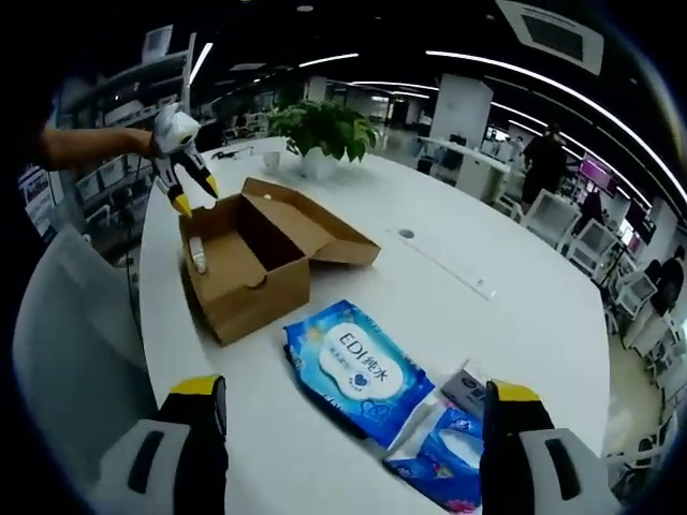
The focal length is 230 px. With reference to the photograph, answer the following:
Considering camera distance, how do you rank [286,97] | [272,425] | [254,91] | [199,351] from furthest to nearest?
[286,97] > [254,91] > [199,351] > [272,425]

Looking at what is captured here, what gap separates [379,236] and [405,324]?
24.5cm

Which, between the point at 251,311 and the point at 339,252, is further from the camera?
the point at 339,252

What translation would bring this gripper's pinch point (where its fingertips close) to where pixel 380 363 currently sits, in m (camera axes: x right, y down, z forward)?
(0.019, 0.048, 0.123)

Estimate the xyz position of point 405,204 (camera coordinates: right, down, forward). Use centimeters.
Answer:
(16.1, -22.3, 68.3)

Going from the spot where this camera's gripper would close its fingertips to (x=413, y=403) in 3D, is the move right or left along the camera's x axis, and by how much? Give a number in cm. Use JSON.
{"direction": "right", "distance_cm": 5.3}

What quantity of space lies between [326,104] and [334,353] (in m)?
0.721

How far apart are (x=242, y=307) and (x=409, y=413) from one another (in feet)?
0.747

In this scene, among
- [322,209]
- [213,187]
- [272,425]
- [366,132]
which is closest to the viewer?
[272,425]

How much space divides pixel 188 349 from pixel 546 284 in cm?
82.1

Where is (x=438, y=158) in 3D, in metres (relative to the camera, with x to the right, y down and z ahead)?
(1.702, -2.362, 3.942)

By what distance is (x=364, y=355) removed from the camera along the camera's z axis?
255 millimetres

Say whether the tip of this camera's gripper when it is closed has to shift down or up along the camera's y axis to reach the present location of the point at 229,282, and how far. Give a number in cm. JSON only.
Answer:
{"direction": "up", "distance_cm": 4.2}

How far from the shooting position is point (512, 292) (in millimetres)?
430

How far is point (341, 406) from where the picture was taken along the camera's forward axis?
0.208 meters

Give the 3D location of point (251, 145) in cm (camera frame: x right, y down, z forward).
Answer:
(-71.3, -90.3, 127.9)

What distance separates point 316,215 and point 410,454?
478mm

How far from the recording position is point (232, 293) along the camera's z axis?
0.232m

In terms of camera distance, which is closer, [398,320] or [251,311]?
[251,311]

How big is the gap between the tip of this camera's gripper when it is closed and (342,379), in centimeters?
12.1

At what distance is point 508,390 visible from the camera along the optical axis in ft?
0.261

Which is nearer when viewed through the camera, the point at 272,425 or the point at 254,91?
the point at 272,425

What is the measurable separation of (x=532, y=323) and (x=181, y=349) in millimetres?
637

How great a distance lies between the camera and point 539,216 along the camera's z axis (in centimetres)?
137.5

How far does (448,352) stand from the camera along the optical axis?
1.005 feet

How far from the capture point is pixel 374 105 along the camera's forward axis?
15.429 ft

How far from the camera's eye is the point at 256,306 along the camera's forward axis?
269 millimetres
